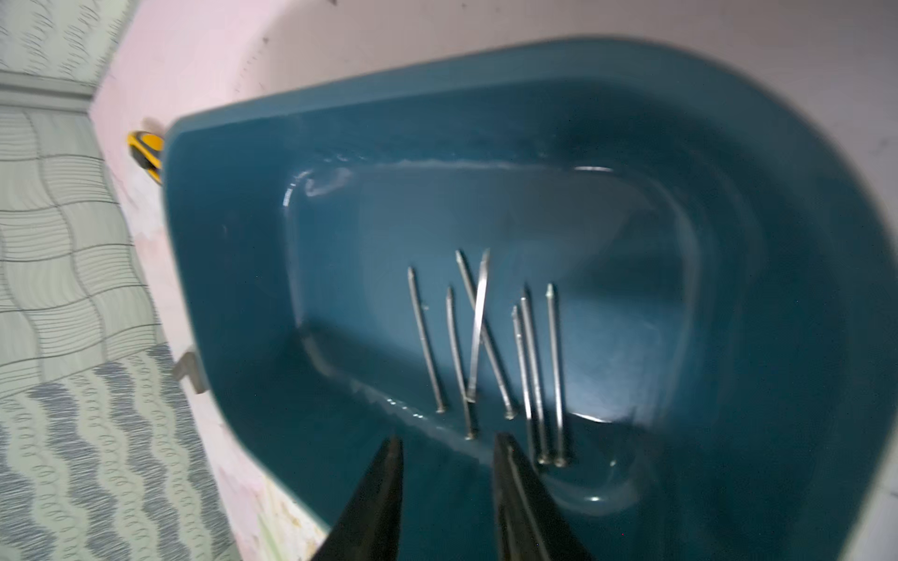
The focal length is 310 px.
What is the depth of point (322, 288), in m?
0.204
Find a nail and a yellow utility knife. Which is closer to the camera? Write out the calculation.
Nail: at (413, 285), depth ≈ 16.1 cm
Yellow utility knife: at (145, 143), depth ≈ 28.3 cm
Depths: 16.1 < 28.3
Closer to the camera: nail
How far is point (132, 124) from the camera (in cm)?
33.7
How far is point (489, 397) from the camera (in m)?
0.153
